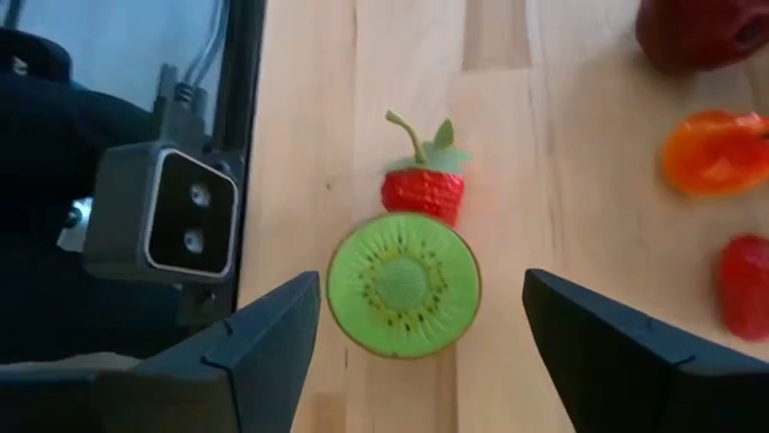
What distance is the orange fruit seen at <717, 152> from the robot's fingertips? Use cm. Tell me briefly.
11 cm away.
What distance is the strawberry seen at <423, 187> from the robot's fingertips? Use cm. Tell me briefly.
4 cm away.
